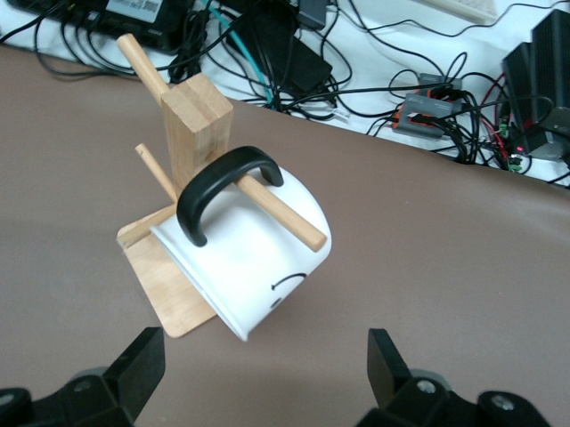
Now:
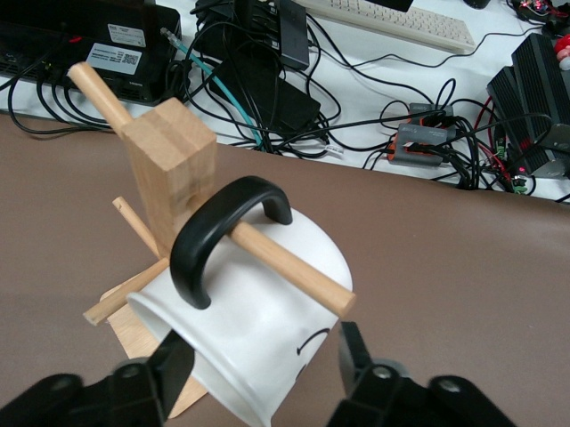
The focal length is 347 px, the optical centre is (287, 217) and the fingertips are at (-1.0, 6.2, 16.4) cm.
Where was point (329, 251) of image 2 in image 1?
[314, 203]
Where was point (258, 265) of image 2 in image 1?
[258, 209]
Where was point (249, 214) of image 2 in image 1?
[250, 173]
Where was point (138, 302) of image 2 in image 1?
[156, 235]
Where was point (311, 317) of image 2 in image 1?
[289, 261]
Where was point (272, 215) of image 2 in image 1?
[266, 177]
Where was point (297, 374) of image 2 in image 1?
[272, 304]
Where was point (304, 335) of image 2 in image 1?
[280, 275]
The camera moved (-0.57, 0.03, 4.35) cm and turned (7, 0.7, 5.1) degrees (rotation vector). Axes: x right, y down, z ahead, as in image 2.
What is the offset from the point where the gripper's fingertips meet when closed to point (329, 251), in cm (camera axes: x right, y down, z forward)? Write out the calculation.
Match in image 1: (314, 203)
Lens distortion: small
Without the rotation = (314, 203) rotated by (-7, -0.7, -5.1) degrees = (310, 243)
Disparity in x = 310 - 329 = -19 px
Pixels from centre = 310 - 287 = 23 px
Depth = (focal length * move right - pixels from centre * move ahead) / disparity = (347 * (-0.57) - 23 * 4.35) / (-19) = (-197.79 - 100.05) / (-19) = -297.84 / (-19) = 15.7 cm
Right of the camera = (x - centre x) * depth / focal length = (329 - 287) * 15.7 / 347 = 1.9 cm
Down from the camera = (y - centre y) * depth / focal length = (251 - 217) * 15.7 / 347 = 1.5 cm
Offset = (right, down, depth) - fingertips = (1.9, 1.5, 15.7) - (-1.0, 6.2, 16.4) = (2.9, -4.7, -0.7) cm
Between the fingers? no
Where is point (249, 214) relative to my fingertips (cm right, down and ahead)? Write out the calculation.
Match in image 1: (250, 173)
Lens distortion: small
Without the rotation = (250, 173) rotated by (-7, -0.7, -5.1) degrees = (244, 219)
Disparity in x = 244 - 249 = -5 px, too small to triangulate
Depth ≈ 15.6 cm
Right of the camera = (x - centre x) * depth / focal length = (249 - 287) * 15.6 / 347 = -1.7 cm
Down from the camera = (y - centre y) * depth / focal length = (214 - 217) * 15.6 / 347 = -0.1 cm
Offset = (right, down, depth) - fingertips = (-1.7, -0.1, 15.6) - (-1.0, 6.2, 16.4) = (-0.7, -6.3, -0.8) cm
Between the fingers? no
